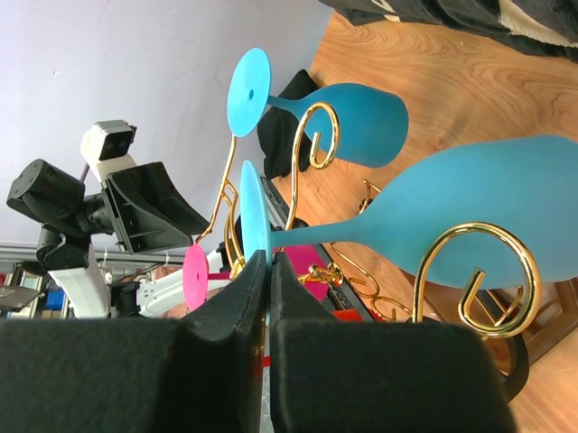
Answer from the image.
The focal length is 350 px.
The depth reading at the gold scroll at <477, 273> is 156mm.
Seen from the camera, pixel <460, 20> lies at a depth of 323mm.
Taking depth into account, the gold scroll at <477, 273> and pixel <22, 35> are 799mm apart.
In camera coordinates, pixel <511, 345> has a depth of 340mm.
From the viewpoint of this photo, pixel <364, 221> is 167mm away.
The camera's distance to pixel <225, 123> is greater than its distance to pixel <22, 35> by 226mm.
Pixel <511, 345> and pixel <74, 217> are 524mm apart.
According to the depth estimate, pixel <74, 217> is 455mm from the camera.
